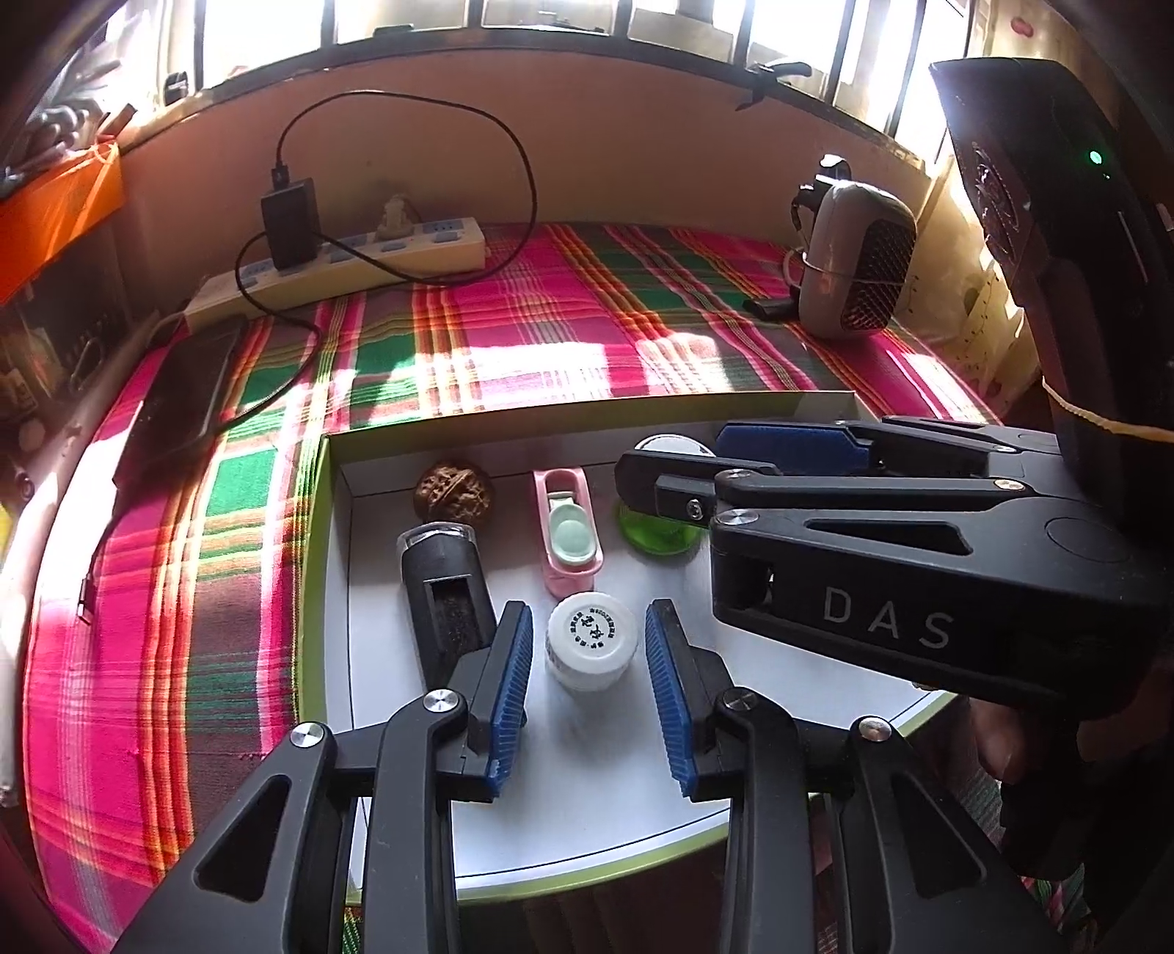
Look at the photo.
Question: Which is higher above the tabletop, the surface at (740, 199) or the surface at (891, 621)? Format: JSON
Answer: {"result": "surface at (891, 621)"}

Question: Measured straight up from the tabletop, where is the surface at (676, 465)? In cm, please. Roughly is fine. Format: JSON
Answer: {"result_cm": 6}

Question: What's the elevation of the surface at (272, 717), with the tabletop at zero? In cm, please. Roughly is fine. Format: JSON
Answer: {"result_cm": 0}

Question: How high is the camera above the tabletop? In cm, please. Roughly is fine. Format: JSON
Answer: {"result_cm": 14}

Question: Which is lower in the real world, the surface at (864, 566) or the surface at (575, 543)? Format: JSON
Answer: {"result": "surface at (575, 543)"}

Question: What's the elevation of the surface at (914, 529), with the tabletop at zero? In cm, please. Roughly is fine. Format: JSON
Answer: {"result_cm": 10}

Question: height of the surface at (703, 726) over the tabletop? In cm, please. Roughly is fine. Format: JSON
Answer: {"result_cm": 6}

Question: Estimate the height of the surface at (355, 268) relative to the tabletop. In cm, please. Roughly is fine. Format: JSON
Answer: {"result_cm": 2}

